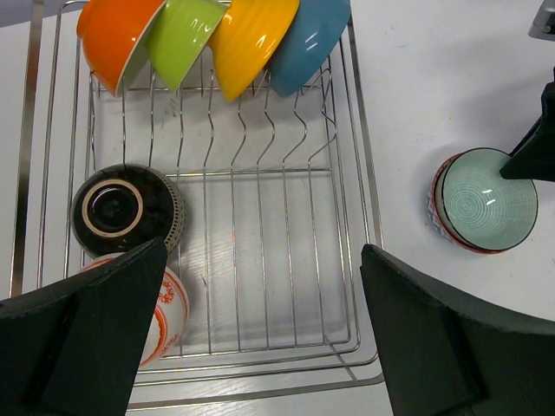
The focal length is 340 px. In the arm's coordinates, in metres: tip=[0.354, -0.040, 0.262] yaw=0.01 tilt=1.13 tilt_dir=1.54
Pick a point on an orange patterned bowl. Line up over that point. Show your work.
Orange patterned bowl: at (113, 26)
Where the gripper would land: (254, 278)
Gap right in the picture ≈ -0.135 m
Gap up in the picture ≈ 0.213 m
Picture right, in the arm's axes = (cos(yaw), sin(yaw)) = (cos(0.01), sin(0.01)) = (1.000, 0.010)
Picture up, in the arm's axes = (-sin(yaw), cos(yaw)) = (-0.010, 1.000)
Move = gap right × picture right + gap up × picture up = -0.135 × (1.000, 0.010) + 0.213 × (-0.010, 1.000) = (-0.137, 0.212) m
Target = tip + move = (0.354, -0.040) + (-0.137, 0.212) = (0.217, 0.172) m
Distance to move = √((-0.137)² + 0.212²) = 0.252 m
Already lined up (within 0.02 m)? 0.252 ≥ 0.02, so no
